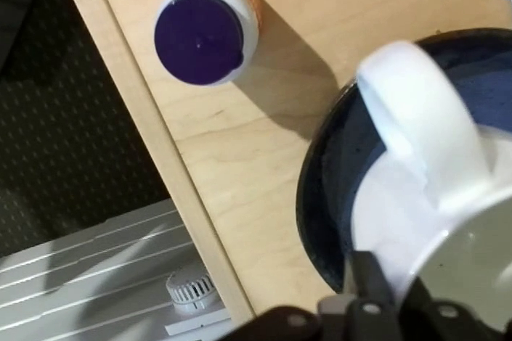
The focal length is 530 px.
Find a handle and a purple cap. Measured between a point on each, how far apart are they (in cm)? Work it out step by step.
Handle: pixel (420, 114), depth ~ 14.6 cm
Purple cap: pixel (197, 30), depth ~ 24.0 cm
Offset across the image ~ 9.6 cm
Depth offset = 24.0 - 14.6 = 9.4 cm
Straight-line distance = sqrt(offset across the image**2 + depth offset**2) = sqrt(9.6**2 + 9.4**2) = 13.4 cm
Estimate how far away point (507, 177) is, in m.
0.14
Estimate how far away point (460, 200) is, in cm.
14.5
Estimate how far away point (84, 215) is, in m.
1.20
